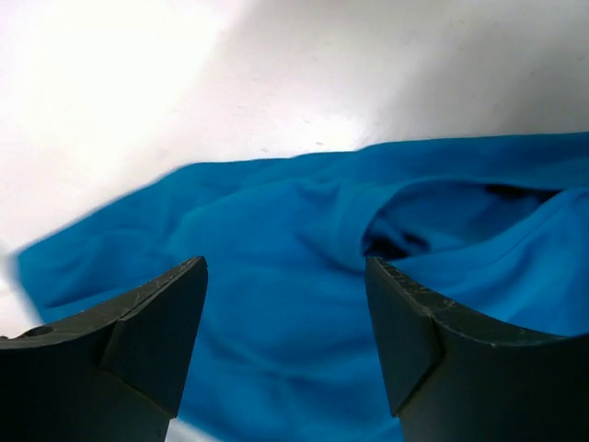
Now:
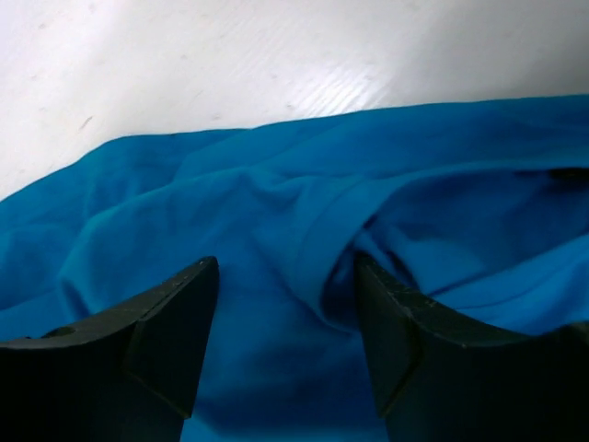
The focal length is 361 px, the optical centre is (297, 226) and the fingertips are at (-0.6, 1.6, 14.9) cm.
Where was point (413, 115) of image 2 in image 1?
[410, 146]
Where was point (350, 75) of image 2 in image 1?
[363, 122]
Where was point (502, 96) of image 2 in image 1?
[469, 136]
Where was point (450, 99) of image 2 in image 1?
[434, 137]
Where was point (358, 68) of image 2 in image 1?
[368, 117]
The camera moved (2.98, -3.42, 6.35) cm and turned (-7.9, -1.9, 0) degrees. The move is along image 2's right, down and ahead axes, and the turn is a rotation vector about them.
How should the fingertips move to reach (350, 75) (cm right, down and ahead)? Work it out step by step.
Same point in image 1: (363, 122)
Lens distortion: small
With the camera's turn undone = (363, 122) rotated by (7.9, 1.9, 0) degrees = (379, 65)
Disparity in x = 379 - 350 = 29 px
Pixels from centre = 379 - 297 = 82 px
Depth = (focal length * move right - pixels from centre * move ahead) / disparity = (361 * 2.98 - 82 * 6.35) / 29 = (1075.78 - 520.7) / 29 = 555.08 / 29 = 19.1 cm
Right of the camera = (x - centre x) * depth / focal length = (350 - 297) * 19.1 / 361 = 2.8 cm
Down from the camera = (y - centre y) * depth / focal length = (75 - 226) * 19.1 / 361 = -8.0 cm
Offset = (right, down, depth) - fingertips = (2.8, -8.0, 19.1) - (-0.6, 1.6, 14.9) = (3.4, -9.6, 4.2) cm
Between the fingers? no
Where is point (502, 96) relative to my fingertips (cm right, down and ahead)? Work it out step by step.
Same point in image 1: (469, 136)
Lens distortion: small
With the camera's turn undone = (469, 136) rotated by (7.9, 1.9, 0) degrees = (492, 79)
Disparity in y = 79 - 96 = -17 px
Pixels from centre = 79 - 226 = -147 px
Depth = (focal length * move down - pixels from centre * move ahead) / disparity = (361 * (-3.42) - (-147) * 6.35) / (-17) = (-1234.62 - (-933.45)) / (-17) = -301.17 / (-17) = 17.7 cm
Right of the camera ≈ 10.2 cm
Down from the camera ≈ -6.5 cm
Offset = (right, down, depth) - fingertips = (10.2, -6.5, 17.7) - (-0.6, 1.6, 14.9) = (10.8, -8.1, 2.8) cm
Between the fingers? no
